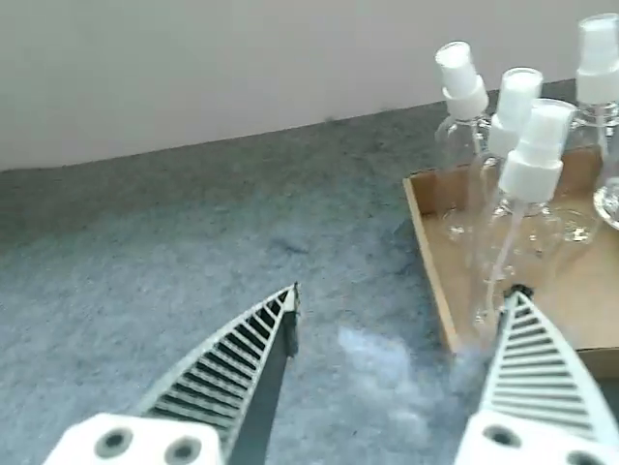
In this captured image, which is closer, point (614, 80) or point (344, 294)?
point (614, 80)

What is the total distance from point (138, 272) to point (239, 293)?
0.331ft

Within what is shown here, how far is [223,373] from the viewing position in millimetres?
96

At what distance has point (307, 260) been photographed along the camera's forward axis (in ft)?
1.133

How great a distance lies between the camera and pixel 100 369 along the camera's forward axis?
1.033ft

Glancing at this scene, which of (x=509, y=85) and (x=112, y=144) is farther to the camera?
(x=112, y=144)

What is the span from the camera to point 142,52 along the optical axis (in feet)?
1.429

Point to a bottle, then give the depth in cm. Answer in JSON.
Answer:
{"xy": [527, 189], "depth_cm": 19.1}

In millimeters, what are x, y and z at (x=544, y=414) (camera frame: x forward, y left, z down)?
(78, -42, 32)

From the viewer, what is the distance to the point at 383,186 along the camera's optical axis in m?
0.388

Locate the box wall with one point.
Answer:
[432,256]

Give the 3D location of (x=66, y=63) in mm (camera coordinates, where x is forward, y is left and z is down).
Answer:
(444, 246, -171)

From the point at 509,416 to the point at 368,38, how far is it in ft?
1.336

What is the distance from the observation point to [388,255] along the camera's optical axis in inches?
13.05

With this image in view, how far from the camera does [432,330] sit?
28.1 centimetres

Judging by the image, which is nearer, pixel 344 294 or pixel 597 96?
pixel 597 96

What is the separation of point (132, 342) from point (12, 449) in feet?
0.321

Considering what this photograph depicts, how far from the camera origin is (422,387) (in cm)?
25.8

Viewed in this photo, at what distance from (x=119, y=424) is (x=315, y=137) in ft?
1.346

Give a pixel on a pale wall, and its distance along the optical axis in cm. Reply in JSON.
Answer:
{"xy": [194, 68], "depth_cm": 44.6}
